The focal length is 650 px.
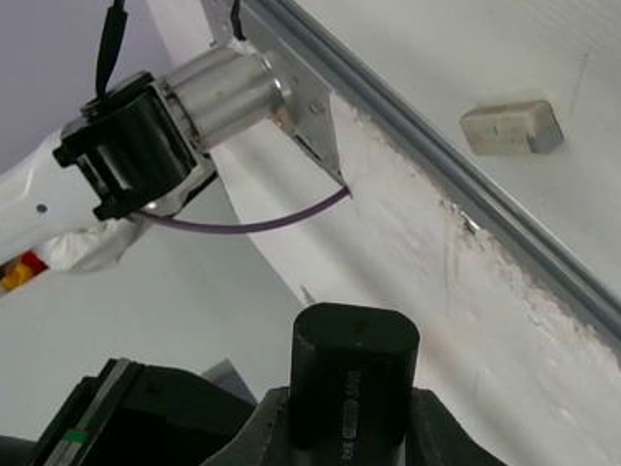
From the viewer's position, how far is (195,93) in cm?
49.4

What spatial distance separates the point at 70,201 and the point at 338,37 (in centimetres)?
22.0

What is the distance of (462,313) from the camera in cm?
45.7

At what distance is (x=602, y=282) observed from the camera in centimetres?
28.9

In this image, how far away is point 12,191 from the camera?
465 mm

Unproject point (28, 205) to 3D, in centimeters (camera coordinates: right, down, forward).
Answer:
(-19.4, -1.8, 46.7)

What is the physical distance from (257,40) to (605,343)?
1.070ft

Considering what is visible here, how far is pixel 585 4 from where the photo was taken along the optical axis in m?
0.216

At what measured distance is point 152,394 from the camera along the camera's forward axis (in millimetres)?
203

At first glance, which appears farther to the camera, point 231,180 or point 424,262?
point 231,180

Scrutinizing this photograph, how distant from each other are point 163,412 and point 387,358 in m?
0.101

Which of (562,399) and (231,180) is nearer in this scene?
(562,399)

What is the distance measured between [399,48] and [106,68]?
0.797 feet

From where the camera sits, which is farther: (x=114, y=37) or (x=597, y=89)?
(x=114, y=37)

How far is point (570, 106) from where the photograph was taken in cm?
24.8

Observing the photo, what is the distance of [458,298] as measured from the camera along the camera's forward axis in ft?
1.473

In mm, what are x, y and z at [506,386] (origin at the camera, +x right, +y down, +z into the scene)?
(144, 112, 458)

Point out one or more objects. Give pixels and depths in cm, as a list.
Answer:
- black marker (351, 397): 12.9 cm
